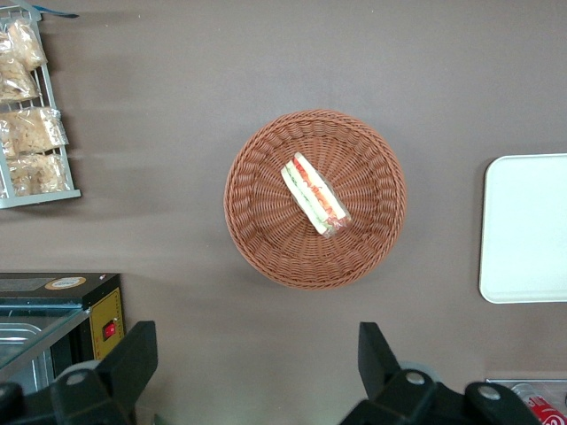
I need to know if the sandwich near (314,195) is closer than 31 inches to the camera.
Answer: yes
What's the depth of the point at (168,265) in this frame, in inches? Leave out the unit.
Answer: 25
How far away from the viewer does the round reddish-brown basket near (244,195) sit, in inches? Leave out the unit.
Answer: 23
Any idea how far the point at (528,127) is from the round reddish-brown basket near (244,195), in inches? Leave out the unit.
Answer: 19
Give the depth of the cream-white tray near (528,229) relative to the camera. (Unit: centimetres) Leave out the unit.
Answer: 60
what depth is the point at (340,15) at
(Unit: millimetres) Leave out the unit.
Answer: 558
